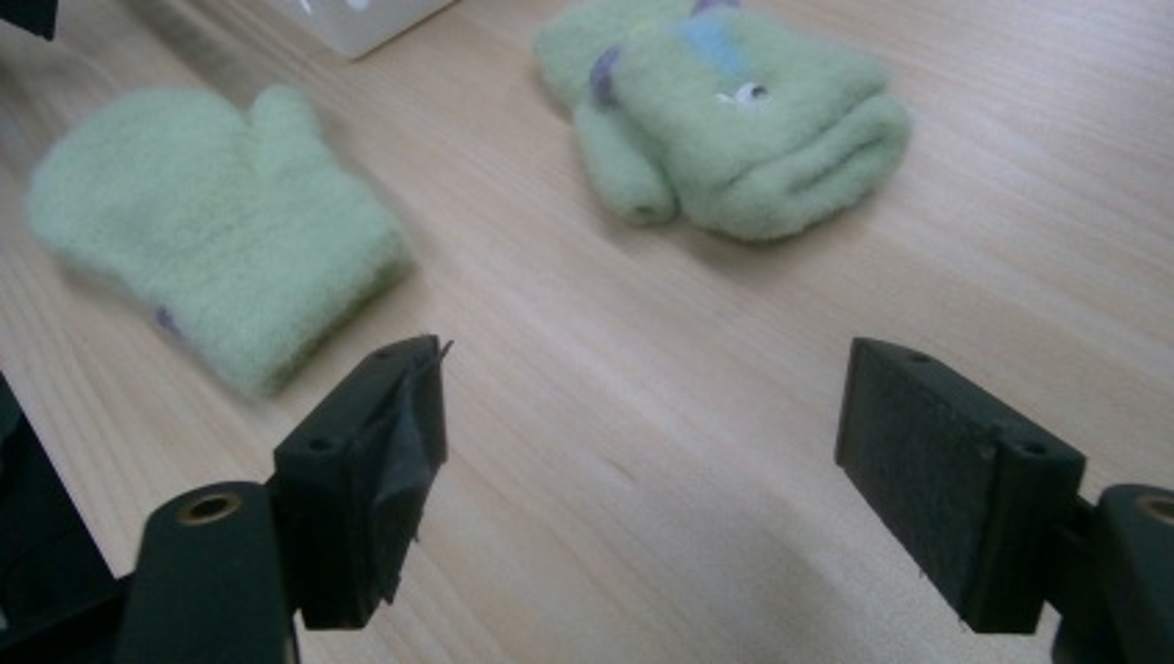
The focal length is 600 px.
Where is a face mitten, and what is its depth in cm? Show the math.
Location: (743, 125)
Endpoints: (574, 120), (909, 120)
Apparent size = 909 - 574 = 335 px
Actual size ~ 9.5 cm
Depth = focal length * actual size / apparent size = 600 * 9.5 / 335 = 17.0 cm
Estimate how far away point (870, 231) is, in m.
0.16
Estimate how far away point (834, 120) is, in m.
0.16
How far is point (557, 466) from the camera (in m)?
0.14
